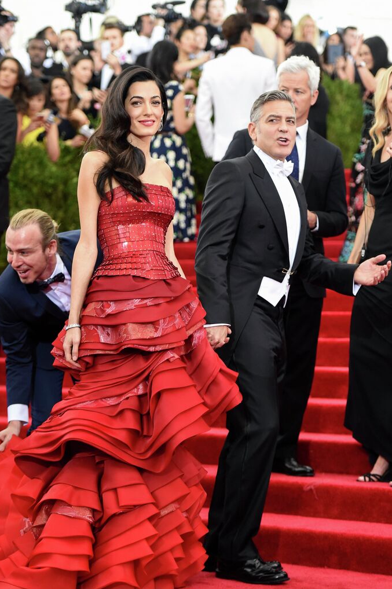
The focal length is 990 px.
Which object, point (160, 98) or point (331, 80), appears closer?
point (160, 98)

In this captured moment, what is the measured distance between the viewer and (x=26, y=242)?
4.01m

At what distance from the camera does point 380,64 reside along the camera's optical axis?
9.49m

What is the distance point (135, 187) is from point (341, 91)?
7214 millimetres

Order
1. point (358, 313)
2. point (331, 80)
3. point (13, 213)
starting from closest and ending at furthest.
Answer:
1. point (358, 313)
2. point (13, 213)
3. point (331, 80)

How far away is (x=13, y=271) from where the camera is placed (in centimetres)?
421

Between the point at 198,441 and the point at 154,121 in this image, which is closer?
the point at 154,121

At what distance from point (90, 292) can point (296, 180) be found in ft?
4.12

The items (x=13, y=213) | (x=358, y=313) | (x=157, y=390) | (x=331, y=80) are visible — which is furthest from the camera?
(x=331, y=80)

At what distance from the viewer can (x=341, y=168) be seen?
4.90 meters

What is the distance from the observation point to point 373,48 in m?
9.50

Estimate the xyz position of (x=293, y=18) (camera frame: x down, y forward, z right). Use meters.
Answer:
(-4.81, 17.15, 1.71)

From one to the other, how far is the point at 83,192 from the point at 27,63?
7213 mm

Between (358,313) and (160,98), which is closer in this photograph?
(160,98)

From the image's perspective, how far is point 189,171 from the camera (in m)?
8.08

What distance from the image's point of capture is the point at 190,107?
8.28m

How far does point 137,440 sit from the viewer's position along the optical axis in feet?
11.8

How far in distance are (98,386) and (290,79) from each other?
6.51ft

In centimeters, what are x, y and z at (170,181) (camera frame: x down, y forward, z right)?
(-45, 394, -10)

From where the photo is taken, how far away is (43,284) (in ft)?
13.7

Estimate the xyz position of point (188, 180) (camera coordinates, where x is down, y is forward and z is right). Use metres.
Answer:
(-0.93, 8.04, -0.06)

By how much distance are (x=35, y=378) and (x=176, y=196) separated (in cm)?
376

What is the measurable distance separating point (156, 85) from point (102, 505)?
163 cm
